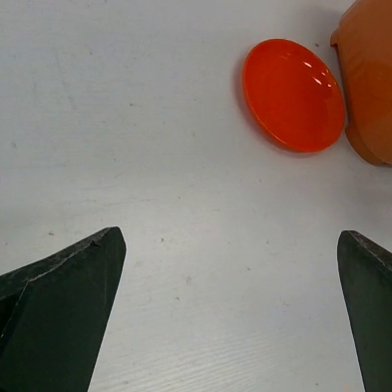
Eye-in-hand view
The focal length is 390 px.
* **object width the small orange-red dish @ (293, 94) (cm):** 15.1
